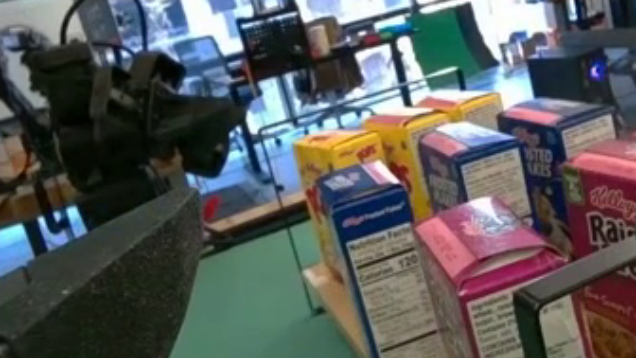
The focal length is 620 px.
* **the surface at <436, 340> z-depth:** 36.1cm
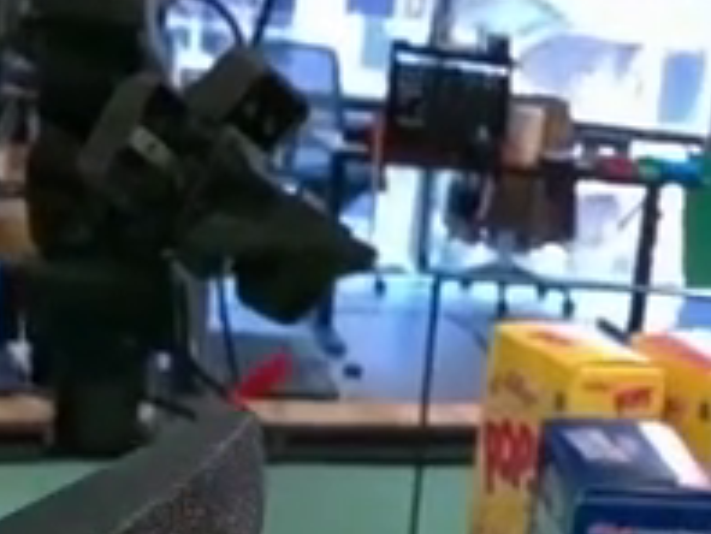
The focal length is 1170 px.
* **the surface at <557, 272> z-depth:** 383.9cm
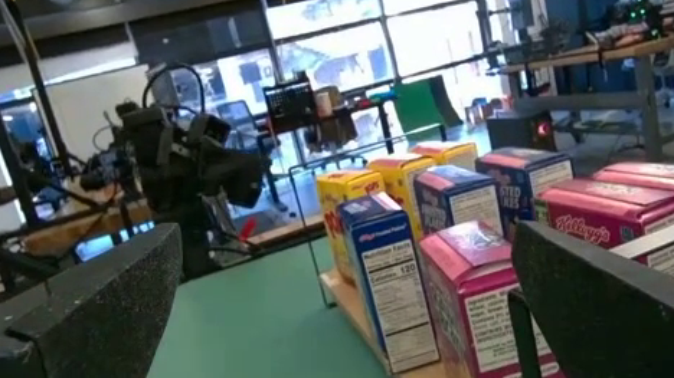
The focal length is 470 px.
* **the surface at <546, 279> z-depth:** 9.7cm
